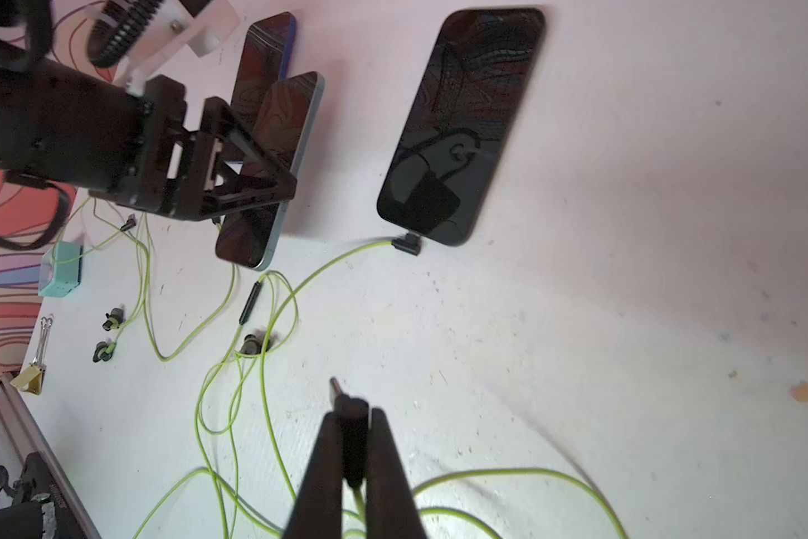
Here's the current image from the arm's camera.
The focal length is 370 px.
The actual length of the plugged phone at (465,126) is close to 15.4 centimetres.
The plugged phone at (465,126) is at a depth of 24.8 centimetres.
